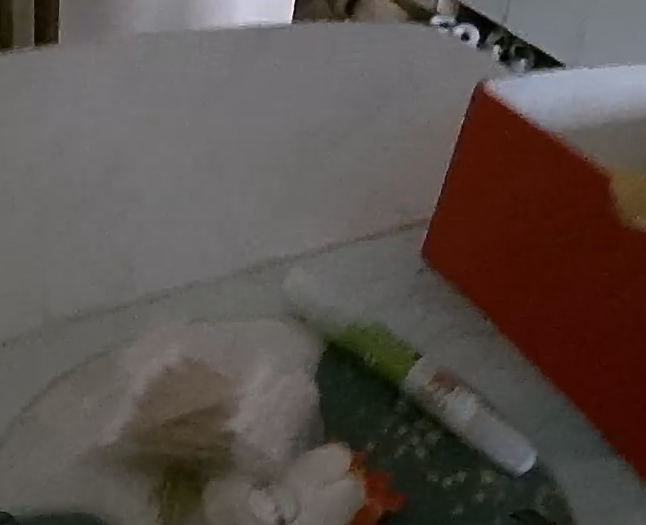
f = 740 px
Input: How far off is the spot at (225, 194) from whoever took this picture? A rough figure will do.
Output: ~43 cm
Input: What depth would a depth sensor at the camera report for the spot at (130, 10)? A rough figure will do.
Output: ~124 cm
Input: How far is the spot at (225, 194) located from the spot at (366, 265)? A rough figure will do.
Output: ~9 cm
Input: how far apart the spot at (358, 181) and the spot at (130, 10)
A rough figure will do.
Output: ~95 cm
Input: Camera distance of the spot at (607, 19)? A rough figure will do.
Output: ~212 cm
